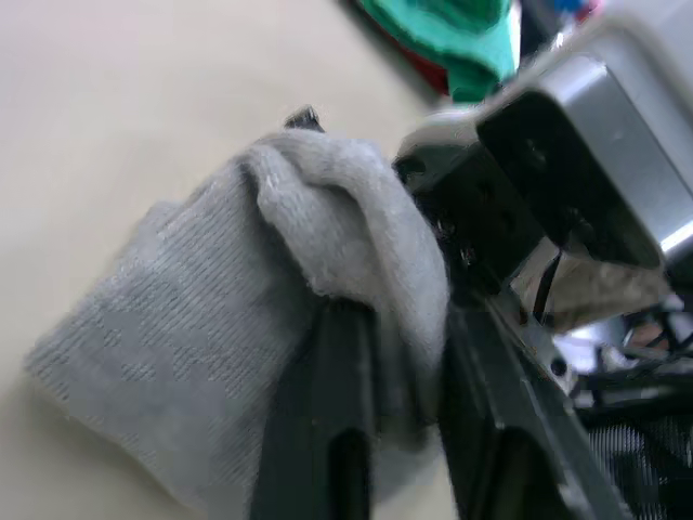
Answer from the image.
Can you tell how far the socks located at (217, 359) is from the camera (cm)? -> Roughly 8.3 centimetres.
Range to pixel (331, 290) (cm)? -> Roughly 7.6 centimetres.
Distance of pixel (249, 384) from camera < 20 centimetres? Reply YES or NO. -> YES.
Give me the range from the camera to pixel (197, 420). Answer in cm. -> Roughly 8.4 centimetres.
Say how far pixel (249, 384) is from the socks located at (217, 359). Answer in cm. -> Roughly 0.8 centimetres.
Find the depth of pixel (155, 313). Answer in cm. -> Roughly 7.8 centimetres.
